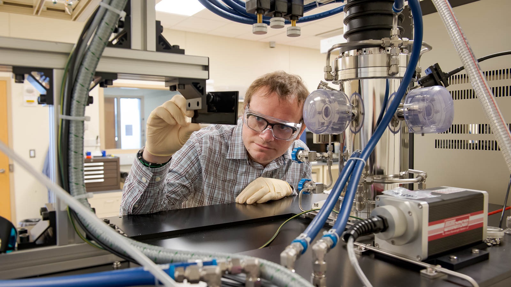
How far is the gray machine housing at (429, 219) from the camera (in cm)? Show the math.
Edge pixels: (370, 215), (487, 211)
Physical span ≈ 18.9 cm
Apparent span = √((487 - 370)² + (215 - 211)²) = 117 px
Focal length ≈ 350 px
Distance = focal length · physical span / apparent span = 350 · 18.9 / 117 = 56.5 cm
